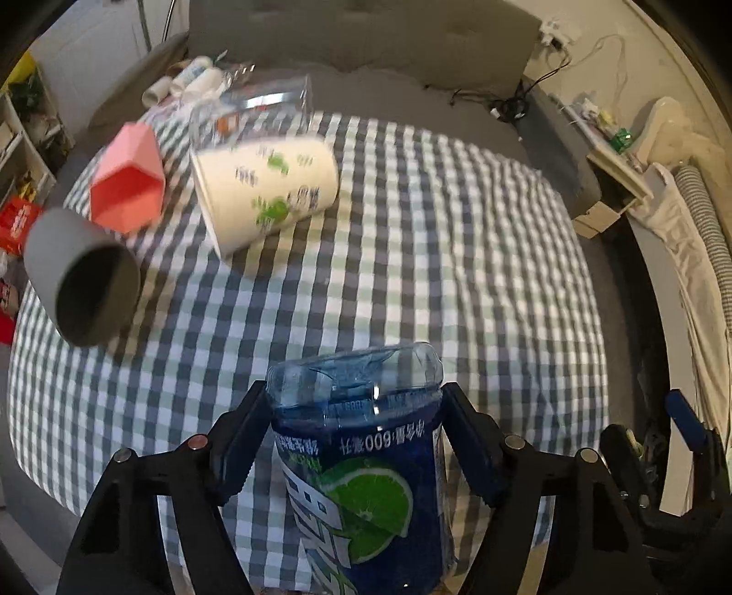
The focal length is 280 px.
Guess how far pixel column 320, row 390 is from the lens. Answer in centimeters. Its depth is about 8.7 cm.
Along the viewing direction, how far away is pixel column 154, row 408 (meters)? It's 0.133 m away.
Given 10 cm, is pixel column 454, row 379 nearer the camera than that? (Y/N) N
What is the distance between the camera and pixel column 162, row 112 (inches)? 19.7 in or so.
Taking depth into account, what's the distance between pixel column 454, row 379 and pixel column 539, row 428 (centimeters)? Around 8.6 cm, point to point.
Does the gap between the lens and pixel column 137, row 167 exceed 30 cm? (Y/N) N
